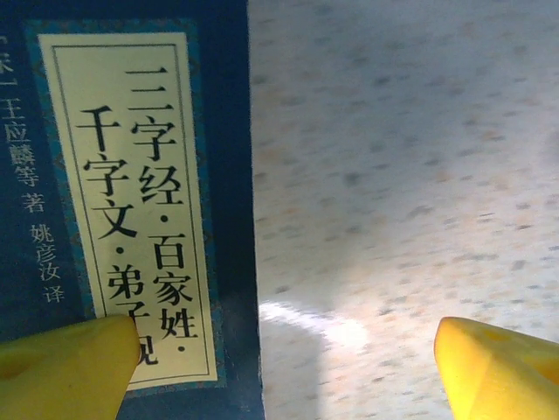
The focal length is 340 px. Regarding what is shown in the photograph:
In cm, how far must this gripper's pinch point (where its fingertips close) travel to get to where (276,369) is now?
2.8

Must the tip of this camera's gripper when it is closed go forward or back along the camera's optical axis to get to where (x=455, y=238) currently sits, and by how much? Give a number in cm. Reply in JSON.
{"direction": "forward", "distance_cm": 2.0}

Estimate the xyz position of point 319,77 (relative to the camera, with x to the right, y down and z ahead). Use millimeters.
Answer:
(11, -36, 92)

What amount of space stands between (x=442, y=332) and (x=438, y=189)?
43 millimetres

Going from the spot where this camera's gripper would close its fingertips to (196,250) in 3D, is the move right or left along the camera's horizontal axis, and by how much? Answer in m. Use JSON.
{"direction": "left", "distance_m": 0.023}

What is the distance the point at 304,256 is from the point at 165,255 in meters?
0.04

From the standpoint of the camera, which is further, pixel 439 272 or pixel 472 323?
pixel 439 272

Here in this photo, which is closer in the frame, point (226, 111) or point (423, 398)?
point (226, 111)

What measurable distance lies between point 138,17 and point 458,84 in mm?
88

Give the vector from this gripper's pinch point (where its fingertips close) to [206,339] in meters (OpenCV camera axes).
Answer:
(-0.022, 0.004, 0.006)

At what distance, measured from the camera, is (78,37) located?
0.243 feet

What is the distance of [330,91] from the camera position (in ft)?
0.31

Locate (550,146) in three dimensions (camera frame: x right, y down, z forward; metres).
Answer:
(0.089, -0.021, 0.111)

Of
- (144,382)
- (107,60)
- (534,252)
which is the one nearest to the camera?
(107,60)

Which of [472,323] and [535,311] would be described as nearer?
[472,323]

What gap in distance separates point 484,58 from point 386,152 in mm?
40

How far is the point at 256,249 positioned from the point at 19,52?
7.3cm

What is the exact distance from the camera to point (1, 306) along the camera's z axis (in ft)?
0.28

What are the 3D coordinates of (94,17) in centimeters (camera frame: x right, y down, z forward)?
(-4.0, -4.2, 7.4)

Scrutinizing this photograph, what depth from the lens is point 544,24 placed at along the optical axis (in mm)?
100

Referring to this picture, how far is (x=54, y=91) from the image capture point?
0.08 metres

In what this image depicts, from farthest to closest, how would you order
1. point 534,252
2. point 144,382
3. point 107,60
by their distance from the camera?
1. point 534,252
2. point 144,382
3. point 107,60

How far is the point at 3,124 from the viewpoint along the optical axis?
75mm

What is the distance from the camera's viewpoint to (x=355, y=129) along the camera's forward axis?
9.7 centimetres

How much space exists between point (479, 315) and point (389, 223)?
0.176ft

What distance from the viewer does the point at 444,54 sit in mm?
97

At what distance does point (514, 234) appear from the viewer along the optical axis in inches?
4.59
